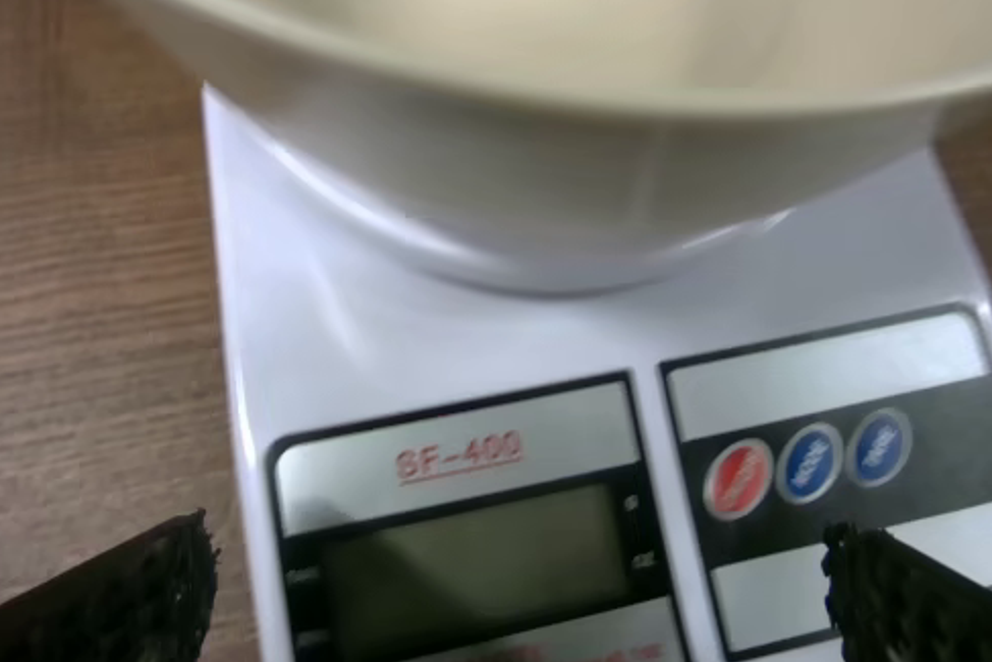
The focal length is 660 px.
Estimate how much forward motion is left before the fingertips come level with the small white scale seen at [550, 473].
Estimated 2.5 cm.
